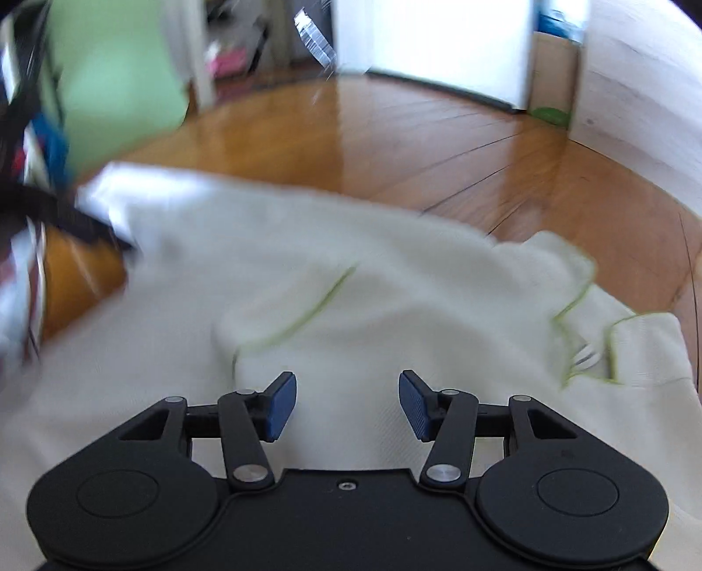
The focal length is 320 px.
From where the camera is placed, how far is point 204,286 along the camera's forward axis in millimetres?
226

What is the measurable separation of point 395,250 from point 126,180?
510 millimetres

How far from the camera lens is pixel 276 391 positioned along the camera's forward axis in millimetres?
106

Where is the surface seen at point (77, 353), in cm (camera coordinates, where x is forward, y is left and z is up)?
(19.1, 20.8, -4.2)

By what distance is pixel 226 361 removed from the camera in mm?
178

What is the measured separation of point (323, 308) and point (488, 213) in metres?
0.232

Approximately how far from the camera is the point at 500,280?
0.219m

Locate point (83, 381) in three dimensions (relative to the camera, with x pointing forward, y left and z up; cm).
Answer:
(17.4, 18.6, -5.8)

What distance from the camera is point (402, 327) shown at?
7.41 inches

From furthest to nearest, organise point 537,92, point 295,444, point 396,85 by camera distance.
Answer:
1. point 396,85
2. point 537,92
3. point 295,444

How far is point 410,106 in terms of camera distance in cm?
67.0

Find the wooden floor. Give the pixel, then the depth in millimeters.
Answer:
(461, 145), 477 millimeters

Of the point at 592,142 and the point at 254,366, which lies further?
the point at 592,142

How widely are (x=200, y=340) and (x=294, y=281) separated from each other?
7.4 cm

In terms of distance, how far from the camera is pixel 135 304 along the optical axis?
0.224 meters

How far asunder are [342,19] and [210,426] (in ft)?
5.020

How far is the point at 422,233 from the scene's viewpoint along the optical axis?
0.846ft

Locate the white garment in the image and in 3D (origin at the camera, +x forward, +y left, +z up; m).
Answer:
(351,281), at (0.219, -0.006, 0.012)

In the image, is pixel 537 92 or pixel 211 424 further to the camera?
pixel 537 92
